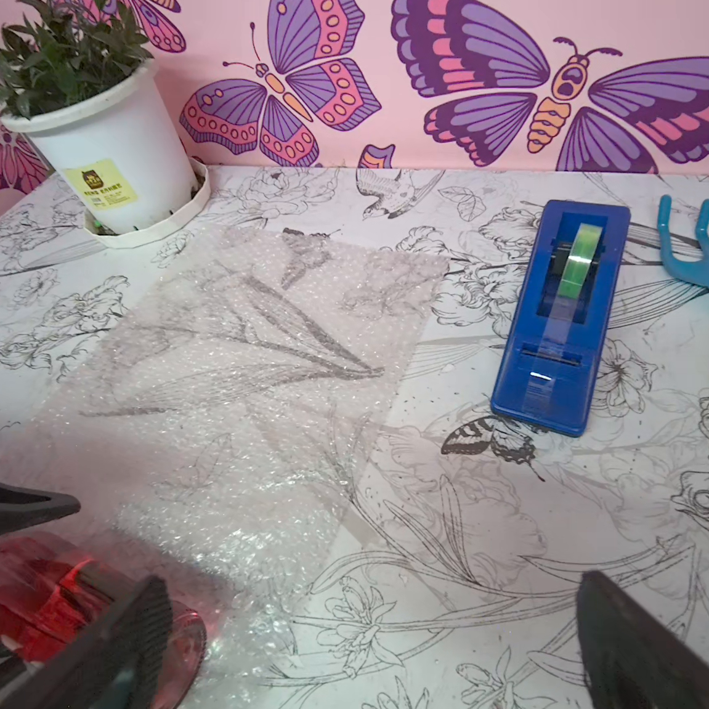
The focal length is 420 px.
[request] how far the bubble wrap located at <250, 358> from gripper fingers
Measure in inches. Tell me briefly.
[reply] 11.7 inches away.
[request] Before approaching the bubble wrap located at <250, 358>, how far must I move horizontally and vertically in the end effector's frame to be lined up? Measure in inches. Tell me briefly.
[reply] Move 4.3 inches left and 2.9 inches down.
